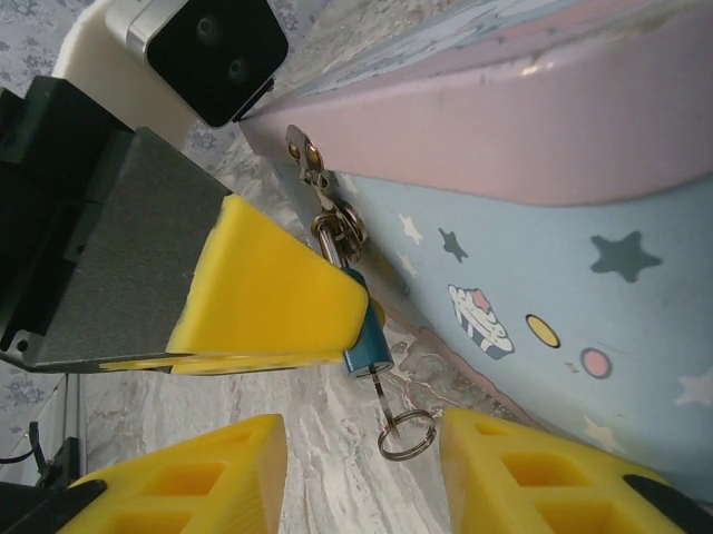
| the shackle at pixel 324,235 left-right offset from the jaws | Left 1.0 centimeters. |
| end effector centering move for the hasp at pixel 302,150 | Left 1.5 centimeters, then up 5.2 centimeters. |
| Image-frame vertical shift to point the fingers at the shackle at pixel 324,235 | Up. |
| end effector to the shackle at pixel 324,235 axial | 3.6 centimeters. |
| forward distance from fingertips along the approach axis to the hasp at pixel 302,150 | 4.3 centimeters. |
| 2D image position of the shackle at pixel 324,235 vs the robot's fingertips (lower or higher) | Higher. |
